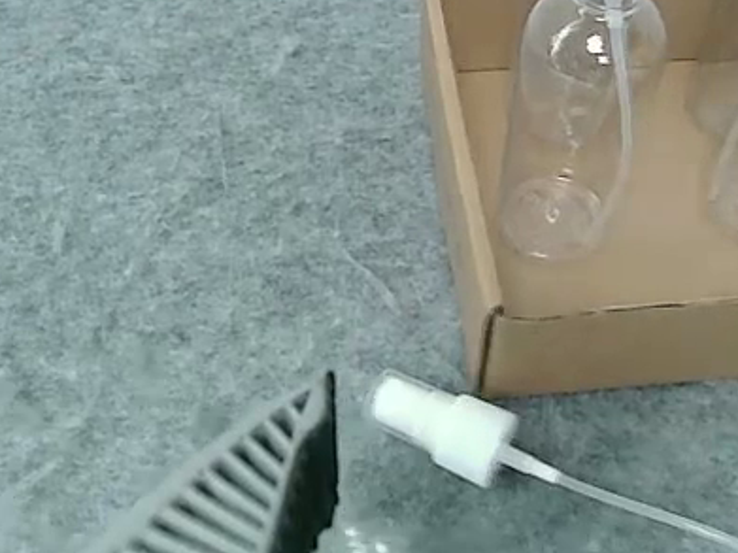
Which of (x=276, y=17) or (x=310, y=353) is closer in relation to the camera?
(x=310, y=353)

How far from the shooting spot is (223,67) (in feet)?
1.196

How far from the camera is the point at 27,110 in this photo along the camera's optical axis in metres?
0.353

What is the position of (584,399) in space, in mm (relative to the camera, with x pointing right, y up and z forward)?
(68, -39, 266)

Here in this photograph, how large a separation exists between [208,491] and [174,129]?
0.264m

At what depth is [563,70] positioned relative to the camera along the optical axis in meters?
0.233

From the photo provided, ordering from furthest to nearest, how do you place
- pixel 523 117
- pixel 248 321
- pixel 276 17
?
pixel 276 17 → pixel 248 321 → pixel 523 117

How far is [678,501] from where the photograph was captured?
245 mm

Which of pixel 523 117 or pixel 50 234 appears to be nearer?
pixel 523 117

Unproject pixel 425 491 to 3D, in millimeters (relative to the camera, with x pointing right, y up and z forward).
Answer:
(17, -63, 251)

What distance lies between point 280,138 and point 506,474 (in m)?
0.161

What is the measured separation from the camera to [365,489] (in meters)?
0.252

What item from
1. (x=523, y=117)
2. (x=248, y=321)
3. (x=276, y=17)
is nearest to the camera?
(x=523, y=117)

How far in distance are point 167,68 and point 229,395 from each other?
16.0 centimetres

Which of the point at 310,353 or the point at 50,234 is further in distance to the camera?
the point at 50,234

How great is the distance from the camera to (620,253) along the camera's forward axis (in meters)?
0.297

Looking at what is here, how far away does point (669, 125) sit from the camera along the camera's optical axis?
33.3 cm

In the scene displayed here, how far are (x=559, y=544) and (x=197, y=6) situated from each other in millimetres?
281

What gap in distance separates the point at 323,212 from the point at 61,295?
0.307 feet

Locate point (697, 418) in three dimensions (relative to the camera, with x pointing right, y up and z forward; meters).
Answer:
(0.102, -0.044, 0.260)

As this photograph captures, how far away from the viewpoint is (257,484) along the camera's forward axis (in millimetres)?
101

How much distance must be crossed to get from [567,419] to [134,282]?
0.501 feet

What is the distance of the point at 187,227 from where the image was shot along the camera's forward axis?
31.4cm
